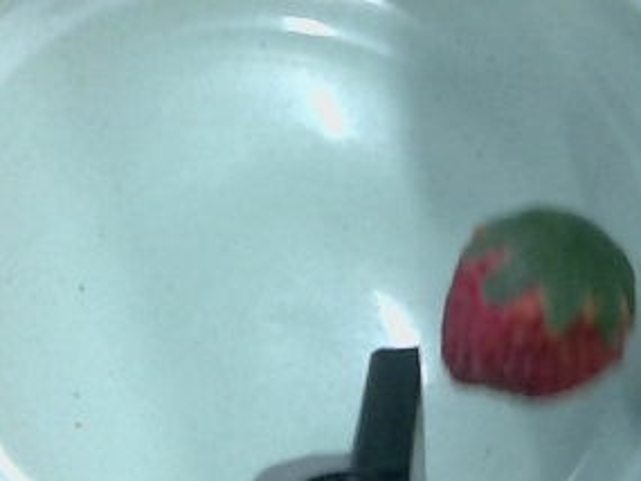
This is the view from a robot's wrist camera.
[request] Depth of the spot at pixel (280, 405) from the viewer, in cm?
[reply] 22.5
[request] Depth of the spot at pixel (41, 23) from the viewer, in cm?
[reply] 19.9
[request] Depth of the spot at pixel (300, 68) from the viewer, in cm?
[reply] 19.4
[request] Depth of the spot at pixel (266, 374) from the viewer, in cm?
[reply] 22.3
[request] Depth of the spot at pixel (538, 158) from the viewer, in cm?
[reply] 18.8
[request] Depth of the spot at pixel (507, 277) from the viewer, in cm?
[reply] 18.0
